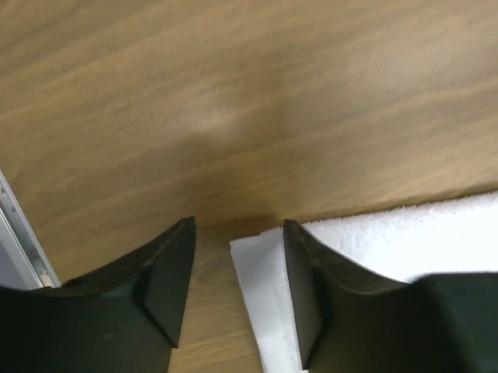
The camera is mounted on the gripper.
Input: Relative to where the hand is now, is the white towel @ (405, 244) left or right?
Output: Easy: right.
